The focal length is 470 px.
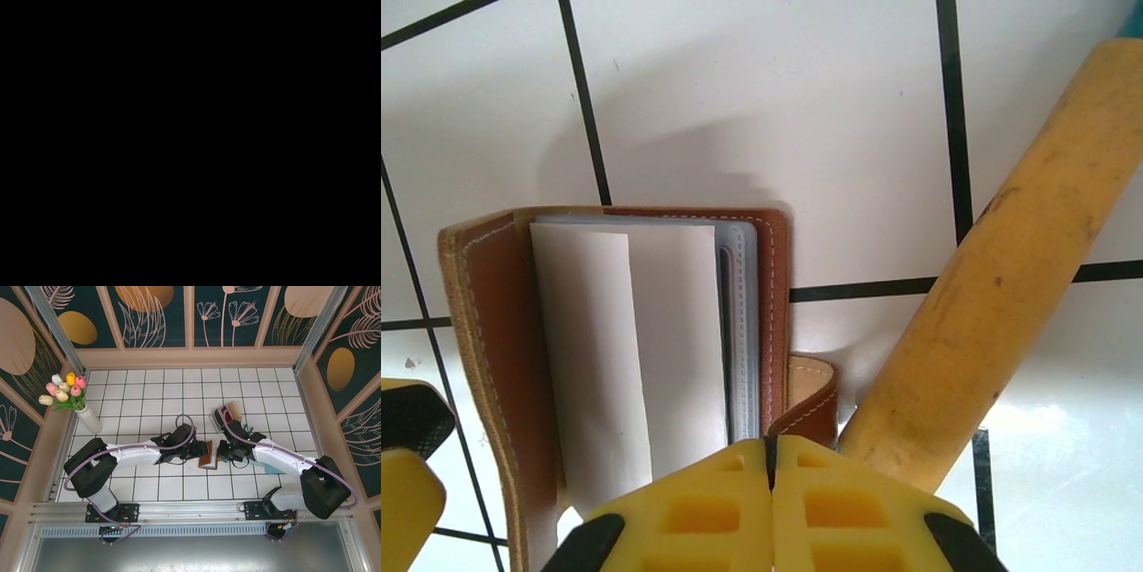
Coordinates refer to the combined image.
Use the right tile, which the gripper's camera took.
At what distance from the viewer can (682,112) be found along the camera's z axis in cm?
12.8

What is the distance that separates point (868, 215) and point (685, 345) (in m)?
0.060

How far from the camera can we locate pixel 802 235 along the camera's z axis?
0.406 ft

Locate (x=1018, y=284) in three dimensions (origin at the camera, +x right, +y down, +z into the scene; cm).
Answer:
(4.9, -0.1, 8.9)

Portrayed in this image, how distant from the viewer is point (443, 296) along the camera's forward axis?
180 millimetres

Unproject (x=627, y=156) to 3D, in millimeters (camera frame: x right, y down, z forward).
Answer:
(-39, -39, 137)

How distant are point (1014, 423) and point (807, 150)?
0.085m

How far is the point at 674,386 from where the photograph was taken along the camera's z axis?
0.134 meters

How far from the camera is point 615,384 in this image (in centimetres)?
14.1

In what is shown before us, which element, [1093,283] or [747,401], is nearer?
[1093,283]

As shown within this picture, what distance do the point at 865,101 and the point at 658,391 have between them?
0.311 feet

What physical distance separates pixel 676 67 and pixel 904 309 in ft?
0.288

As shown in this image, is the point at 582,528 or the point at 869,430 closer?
the point at 582,528

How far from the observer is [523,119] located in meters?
0.147

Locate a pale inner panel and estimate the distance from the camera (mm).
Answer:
(631, 346), 135 mm

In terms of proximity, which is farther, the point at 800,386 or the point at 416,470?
the point at 800,386

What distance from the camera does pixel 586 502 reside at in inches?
6.29

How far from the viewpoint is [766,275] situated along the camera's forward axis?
0.418ft
